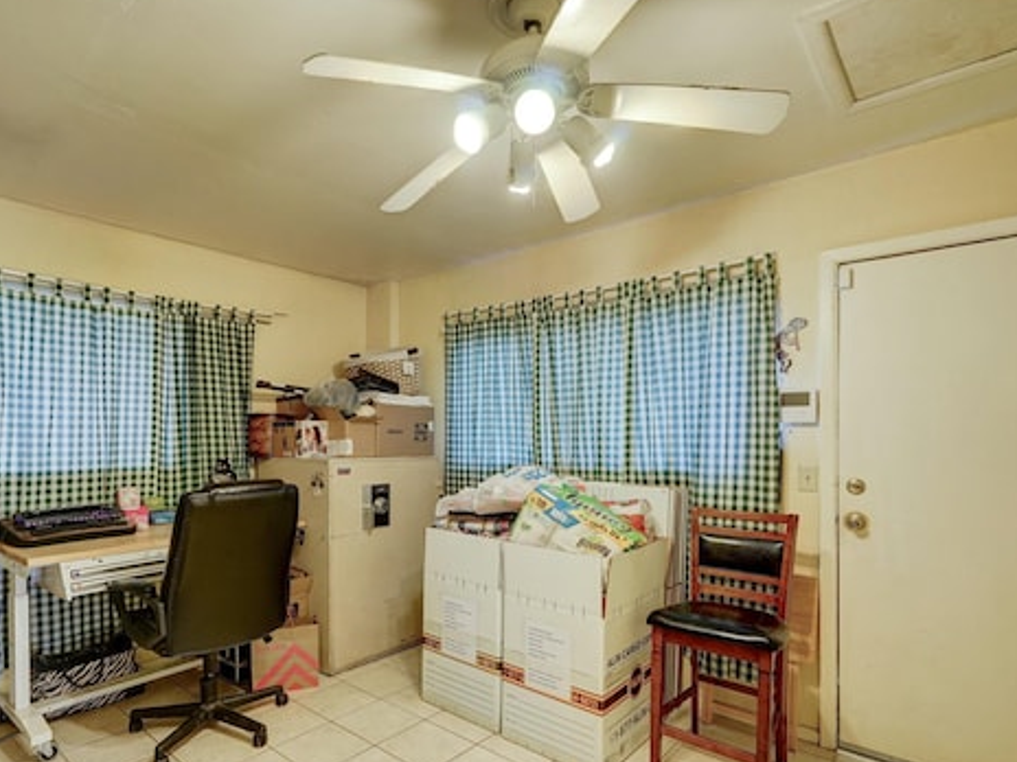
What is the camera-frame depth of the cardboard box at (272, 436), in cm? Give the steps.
Edges: (247, 436), (296, 436)
True size across the view ≈ 30.1 cm
Size in the image = 296 - 247 = 49 px
Focal length ≈ 570 px
Distance = focal length * true size / size in the image = 570 * 30.1 / 49 = 350.1 cm
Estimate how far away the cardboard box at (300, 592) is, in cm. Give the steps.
Edges: (299, 567), (296, 624)
True size across the view ≈ 30.6 cm
Size in the image = sqrt((299 - 296)^2 + (624 - 567)^2) = 57 px
Distance = focal length * true size / size in the image = 570 * 30.6 / 57 = 306.0 cm
